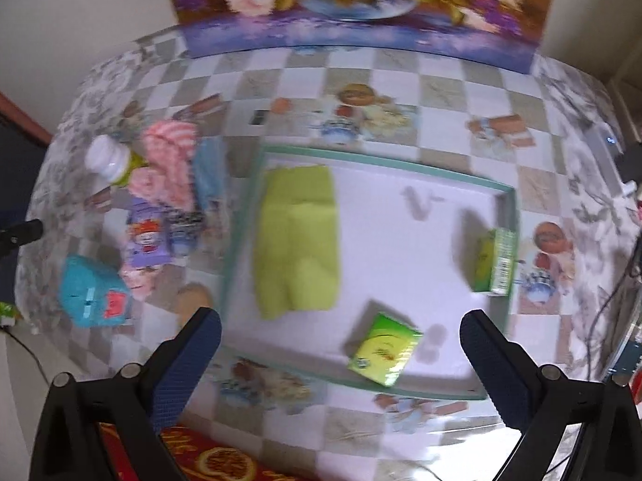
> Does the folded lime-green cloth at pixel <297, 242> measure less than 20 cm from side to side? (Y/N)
Y
